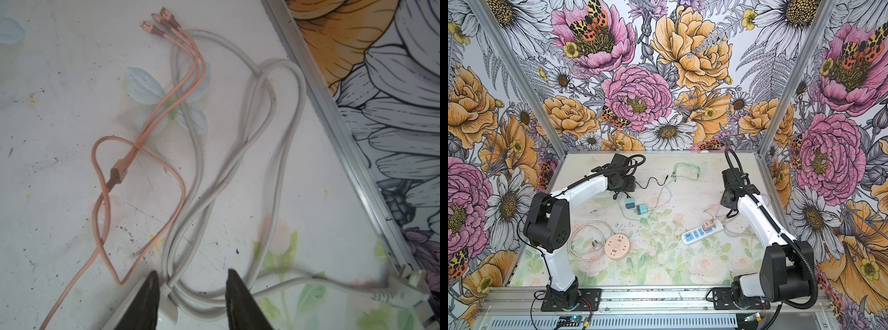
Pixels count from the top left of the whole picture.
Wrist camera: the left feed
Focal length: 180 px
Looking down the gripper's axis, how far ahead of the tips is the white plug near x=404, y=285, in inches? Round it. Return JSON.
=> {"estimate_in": 3}
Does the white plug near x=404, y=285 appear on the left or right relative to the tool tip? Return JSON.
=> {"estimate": "right"}
